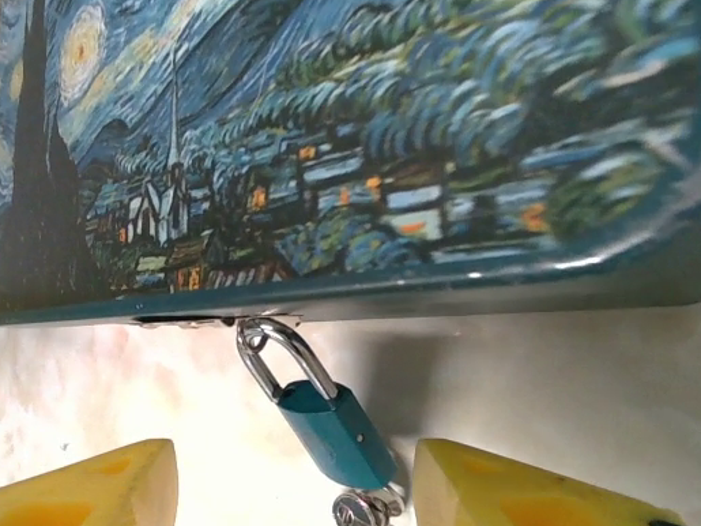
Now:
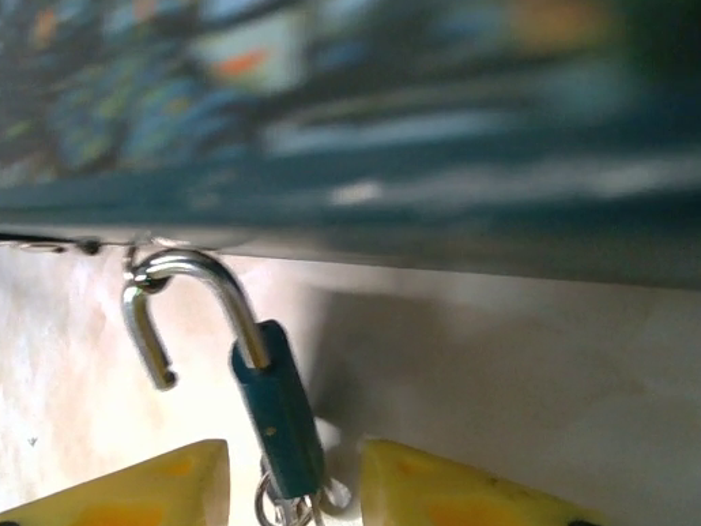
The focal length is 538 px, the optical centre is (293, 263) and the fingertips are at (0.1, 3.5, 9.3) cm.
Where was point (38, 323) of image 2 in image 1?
[65, 349]
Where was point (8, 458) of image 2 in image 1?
[41, 466]
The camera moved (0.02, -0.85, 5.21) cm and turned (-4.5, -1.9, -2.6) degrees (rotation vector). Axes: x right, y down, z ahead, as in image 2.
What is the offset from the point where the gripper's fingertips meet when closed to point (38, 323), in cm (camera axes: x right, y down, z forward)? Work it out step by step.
Same point in image 1: (65, 349)
Lens distortion: small
With the camera's turn undone = (65, 349) rotated by (4.5, 1.9, 2.6) degrees = (85, 296)
Parallax in x = 85 - 38 = 47 px
Pixels from centre = 85 - 293 = -208 px
Depth = (focal length * move right - pixels from centre * move ahead) / parallax = (538 * 0.02 - (-208) * 5.21) / 47 = (10.76 - (-1083.68)) / 47 = 1094.44 / 47 = 23.3 cm
Right of the camera = (x - centre x) * depth / focal length = (38 - 293) * 23.3 / 538 = -11.0 cm
Down from the camera = (y - centre y) * depth / focal length = (323 - 263) * 23.3 / 538 = 2.6 cm
From the fingertips = (right, down, depth) - fingertips = (-11.0, 2.6, 23.3) - (0.1, 3.5, 9.3) = (-11.1, -0.9, 14.0) cm
Between the fingers? no
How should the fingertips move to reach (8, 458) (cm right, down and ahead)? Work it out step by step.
Same point in image 1: (41, 466)
Lens distortion: small
With the camera's turn undone = (41, 466) rotated by (4.5, 1.9, 2.6) degrees = (61, 406)
Parallax in x = 61 - 8 = 53 px
Pixels from centre = 61 - 293 = -232 px
Depth = (focal length * move right - pixels from centre * move ahead) / parallax = (538 * 0.02 - (-232) * 5.21) / 53 = (10.76 - (-1208.72)) / 53 = 1219.48 / 53 = 23.0 cm
Right of the camera: about -12.3 cm
Down from the camera: about 8.5 cm
From the fingertips = (right, down, depth) - fingertips = (-12.3, 8.5, 23.0) - (0.1, 3.5, 9.3) = (-12.4, 5.0, 13.7) cm
Between the fingers? no
